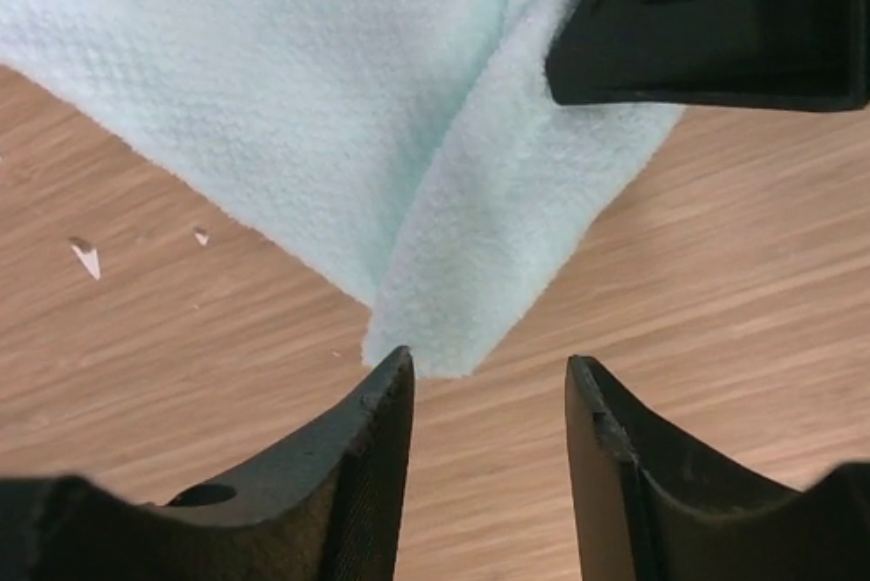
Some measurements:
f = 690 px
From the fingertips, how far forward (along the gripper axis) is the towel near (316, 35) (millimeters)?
90
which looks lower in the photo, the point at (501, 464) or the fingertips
the point at (501, 464)
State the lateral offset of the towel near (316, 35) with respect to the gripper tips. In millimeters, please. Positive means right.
-49
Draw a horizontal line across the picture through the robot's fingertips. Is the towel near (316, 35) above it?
yes
